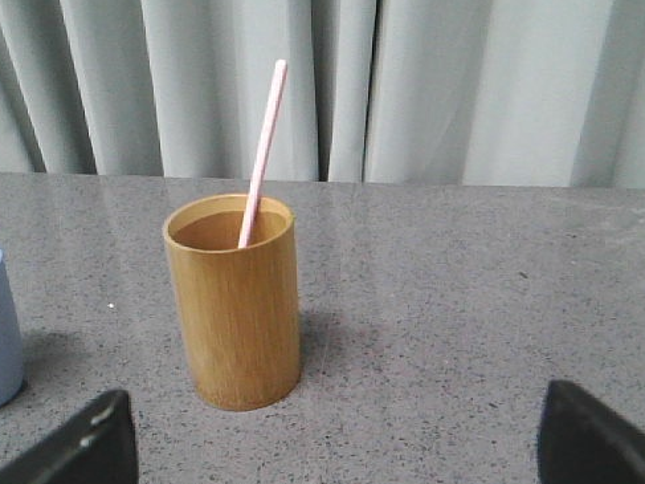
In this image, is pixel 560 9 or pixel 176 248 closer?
pixel 176 248

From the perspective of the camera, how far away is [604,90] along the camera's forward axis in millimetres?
700

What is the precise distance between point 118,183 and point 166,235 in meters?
0.41

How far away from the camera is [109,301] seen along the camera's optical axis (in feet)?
1.87

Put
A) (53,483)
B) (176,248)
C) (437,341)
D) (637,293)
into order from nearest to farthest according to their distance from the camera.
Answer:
(53,483) → (176,248) → (437,341) → (637,293)

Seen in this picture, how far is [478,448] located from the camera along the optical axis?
41.4 cm

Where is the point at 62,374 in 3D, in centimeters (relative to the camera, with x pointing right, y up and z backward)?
(-19.2, -9.8, -48.8)

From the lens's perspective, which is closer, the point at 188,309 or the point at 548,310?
the point at 188,309

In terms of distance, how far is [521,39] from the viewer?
0.69 meters

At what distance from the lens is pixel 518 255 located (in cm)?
61.7

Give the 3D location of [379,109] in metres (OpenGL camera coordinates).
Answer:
(0.063, 0.147, -0.725)

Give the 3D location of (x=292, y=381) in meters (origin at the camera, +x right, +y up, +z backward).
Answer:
(-0.022, -0.098, -0.460)

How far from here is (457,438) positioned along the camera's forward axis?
422 millimetres

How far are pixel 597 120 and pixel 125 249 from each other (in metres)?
0.52

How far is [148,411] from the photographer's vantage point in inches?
17.67

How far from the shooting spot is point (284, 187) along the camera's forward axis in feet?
2.50

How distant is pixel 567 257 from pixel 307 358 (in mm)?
279

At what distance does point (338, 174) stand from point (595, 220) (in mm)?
287

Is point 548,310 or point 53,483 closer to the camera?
point 53,483

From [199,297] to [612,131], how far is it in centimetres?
55.0

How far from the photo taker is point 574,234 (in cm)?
64.9

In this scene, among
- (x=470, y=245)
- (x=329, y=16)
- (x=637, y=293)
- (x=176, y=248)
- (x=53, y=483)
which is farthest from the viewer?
(x=329, y=16)

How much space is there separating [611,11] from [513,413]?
1.417 ft
